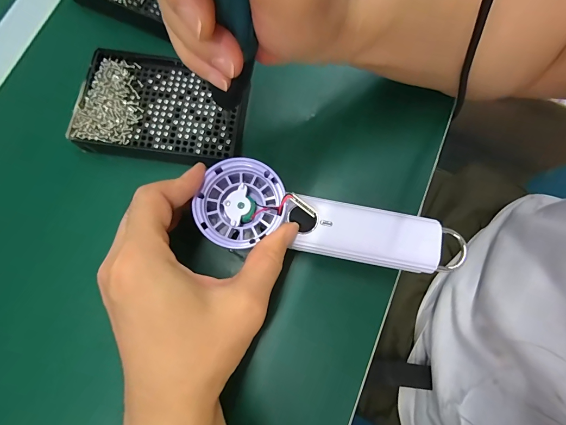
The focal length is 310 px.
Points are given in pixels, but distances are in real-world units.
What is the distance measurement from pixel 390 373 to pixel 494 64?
0.324 metres

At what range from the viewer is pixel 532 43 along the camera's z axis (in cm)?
23.9

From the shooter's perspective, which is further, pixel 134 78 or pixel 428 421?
pixel 428 421

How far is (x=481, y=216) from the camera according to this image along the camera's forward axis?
0.399 metres

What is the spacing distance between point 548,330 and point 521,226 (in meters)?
0.105

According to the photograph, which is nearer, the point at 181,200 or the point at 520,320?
the point at 181,200

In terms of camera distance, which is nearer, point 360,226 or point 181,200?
point 181,200

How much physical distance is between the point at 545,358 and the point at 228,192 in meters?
0.264

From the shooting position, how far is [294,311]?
0.257 metres

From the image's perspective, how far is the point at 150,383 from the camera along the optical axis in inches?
6.29

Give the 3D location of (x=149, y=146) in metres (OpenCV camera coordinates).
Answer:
(-0.113, -0.056, 0.266)

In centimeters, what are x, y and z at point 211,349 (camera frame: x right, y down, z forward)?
(-3.7, 7.1, 16.2)

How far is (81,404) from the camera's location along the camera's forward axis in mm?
379

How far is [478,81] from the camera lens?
263 millimetres

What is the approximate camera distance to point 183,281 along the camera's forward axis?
16.5 cm

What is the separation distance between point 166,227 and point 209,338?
65 mm

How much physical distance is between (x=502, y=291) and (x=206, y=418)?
0.900 ft

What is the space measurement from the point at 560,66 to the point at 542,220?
0.134 metres

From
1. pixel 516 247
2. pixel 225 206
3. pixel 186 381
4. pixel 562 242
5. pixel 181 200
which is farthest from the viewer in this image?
pixel 516 247

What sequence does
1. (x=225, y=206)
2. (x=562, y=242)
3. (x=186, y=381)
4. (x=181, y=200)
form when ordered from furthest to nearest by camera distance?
(x=562, y=242) → (x=225, y=206) → (x=181, y=200) → (x=186, y=381)

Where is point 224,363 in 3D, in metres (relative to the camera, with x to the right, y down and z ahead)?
(-0.031, 0.079, 0.165)

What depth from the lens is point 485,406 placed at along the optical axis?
0.897 feet

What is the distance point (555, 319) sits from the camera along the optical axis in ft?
0.813
